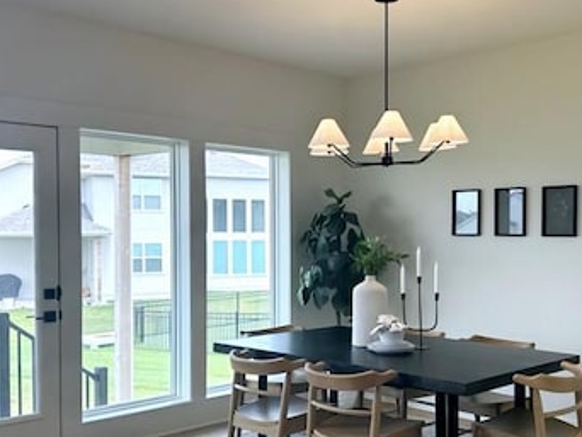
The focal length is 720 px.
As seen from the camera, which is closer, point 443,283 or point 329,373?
point 329,373

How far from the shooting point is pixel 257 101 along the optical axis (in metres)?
5.84

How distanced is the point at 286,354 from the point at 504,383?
1255mm

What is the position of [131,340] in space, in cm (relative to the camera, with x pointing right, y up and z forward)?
(-112, -88, 528)

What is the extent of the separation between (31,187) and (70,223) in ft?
1.06

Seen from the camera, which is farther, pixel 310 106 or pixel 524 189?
pixel 310 106

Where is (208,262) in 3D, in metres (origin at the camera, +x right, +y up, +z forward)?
(-0.62, -0.34, 5.64)

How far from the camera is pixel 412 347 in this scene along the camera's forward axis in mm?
3959

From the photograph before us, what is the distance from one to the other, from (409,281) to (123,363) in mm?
2317

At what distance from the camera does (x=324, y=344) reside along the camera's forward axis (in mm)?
4251

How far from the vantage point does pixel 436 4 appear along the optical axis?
430 centimetres

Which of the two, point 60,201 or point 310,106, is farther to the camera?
point 310,106

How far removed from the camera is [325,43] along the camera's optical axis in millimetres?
5291

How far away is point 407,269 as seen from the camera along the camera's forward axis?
591cm

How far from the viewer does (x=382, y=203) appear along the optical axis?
612 centimetres

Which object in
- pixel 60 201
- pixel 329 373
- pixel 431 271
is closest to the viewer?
pixel 329 373

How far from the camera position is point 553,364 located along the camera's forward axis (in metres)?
3.49

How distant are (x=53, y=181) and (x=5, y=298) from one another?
0.78 m

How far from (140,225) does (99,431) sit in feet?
4.72

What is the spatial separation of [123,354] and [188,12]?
2.37 meters

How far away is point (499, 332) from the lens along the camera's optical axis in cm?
521

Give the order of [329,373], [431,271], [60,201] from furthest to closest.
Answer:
[431,271], [60,201], [329,373]

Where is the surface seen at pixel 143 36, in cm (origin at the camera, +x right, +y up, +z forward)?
(-99, 124, 520)
